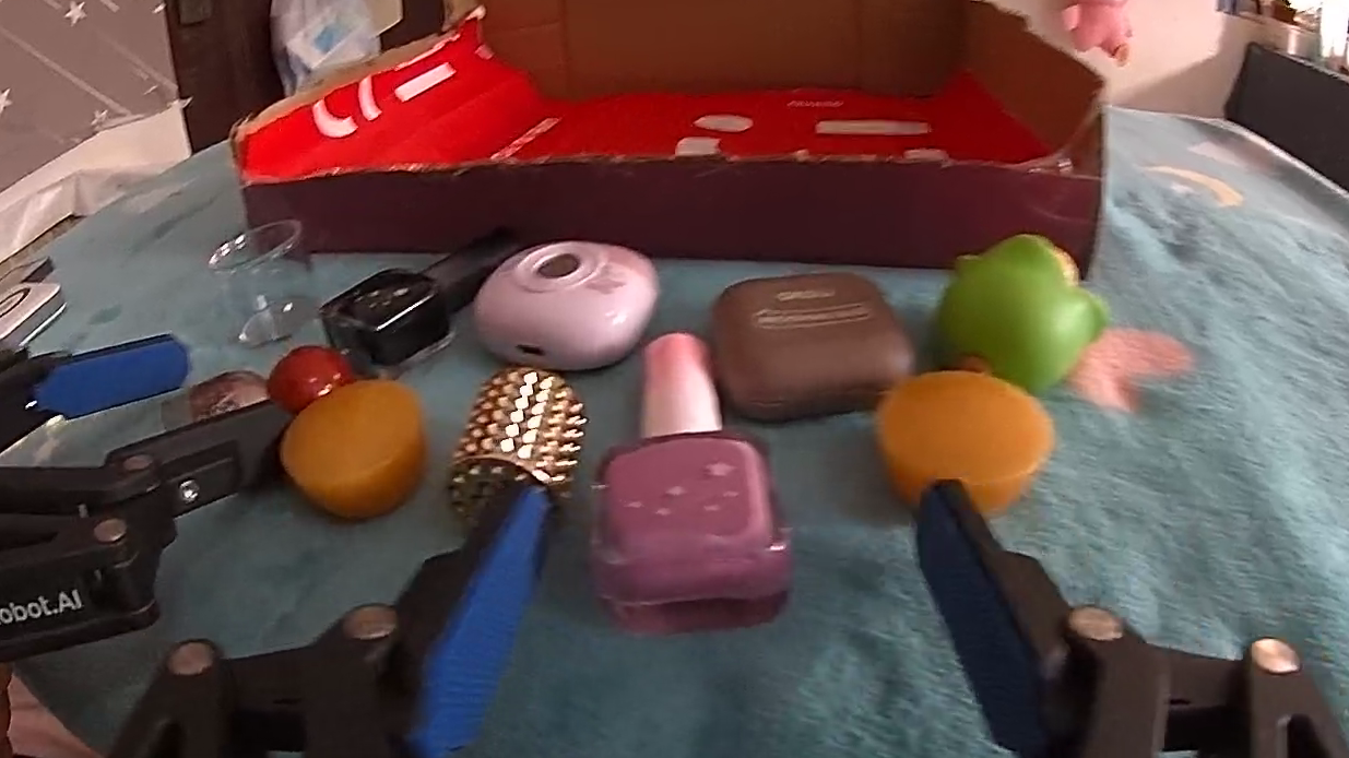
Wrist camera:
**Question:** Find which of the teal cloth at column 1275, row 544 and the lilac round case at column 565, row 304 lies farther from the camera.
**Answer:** the lilac round case

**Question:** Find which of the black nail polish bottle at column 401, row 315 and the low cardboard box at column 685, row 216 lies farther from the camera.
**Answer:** the low cardboard box

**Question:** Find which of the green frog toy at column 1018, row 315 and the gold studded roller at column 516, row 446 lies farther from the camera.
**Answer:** the green frog toy

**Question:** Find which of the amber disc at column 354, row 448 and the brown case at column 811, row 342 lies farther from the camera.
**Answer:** the brown case

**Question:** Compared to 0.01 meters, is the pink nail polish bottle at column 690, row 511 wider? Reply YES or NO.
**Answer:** YES

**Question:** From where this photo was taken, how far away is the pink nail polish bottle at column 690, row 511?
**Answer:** 11.4 centimeters

